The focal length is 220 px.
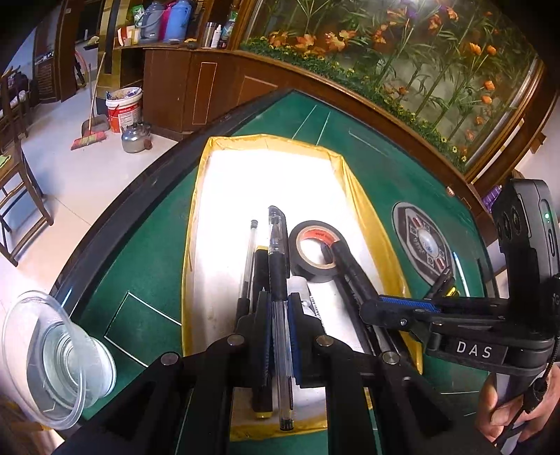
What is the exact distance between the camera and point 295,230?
202mm

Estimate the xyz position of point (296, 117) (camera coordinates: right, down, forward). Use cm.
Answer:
(4.4, -27.4, 41.9)

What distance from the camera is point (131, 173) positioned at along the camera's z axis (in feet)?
3.57

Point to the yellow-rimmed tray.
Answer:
[195, 210]

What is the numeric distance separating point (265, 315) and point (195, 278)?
0.09 metres

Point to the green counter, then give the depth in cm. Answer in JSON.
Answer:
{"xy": [146, 245], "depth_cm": 17.1}

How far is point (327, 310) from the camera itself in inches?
7.49

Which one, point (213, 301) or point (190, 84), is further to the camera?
point (190, 84)

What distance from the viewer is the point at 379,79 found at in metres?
0.90

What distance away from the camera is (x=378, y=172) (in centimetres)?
40.1

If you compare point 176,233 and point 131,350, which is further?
point 176,233

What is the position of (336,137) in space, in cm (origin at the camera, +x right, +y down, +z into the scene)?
(13.3, -23.2, 42.6)

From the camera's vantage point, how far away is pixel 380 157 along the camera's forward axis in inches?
18.05

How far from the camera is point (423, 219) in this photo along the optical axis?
0.37 m

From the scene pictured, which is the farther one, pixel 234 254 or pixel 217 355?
pixel 234 254

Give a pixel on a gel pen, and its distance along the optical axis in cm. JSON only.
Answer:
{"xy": [278, 266], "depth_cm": 12.9}

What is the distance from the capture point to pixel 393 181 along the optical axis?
407 mm

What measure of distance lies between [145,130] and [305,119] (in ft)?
4.37

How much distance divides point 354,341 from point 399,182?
0.39 m

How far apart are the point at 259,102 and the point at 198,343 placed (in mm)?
470
